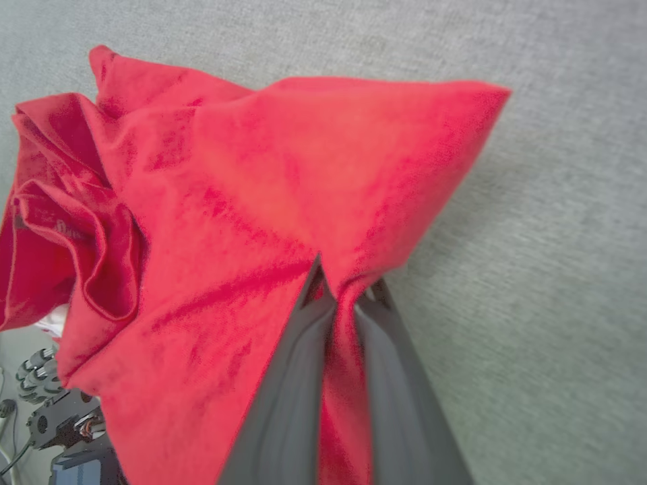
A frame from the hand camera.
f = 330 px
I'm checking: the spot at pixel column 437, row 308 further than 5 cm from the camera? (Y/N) Y
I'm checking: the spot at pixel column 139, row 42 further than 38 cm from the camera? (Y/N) N
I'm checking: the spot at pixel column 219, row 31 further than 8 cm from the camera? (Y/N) Y
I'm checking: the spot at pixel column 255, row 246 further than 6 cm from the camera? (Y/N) Y
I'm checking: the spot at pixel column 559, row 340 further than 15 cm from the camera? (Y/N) N
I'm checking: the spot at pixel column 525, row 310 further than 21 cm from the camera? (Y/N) N
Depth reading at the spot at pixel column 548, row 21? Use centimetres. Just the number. 11.8
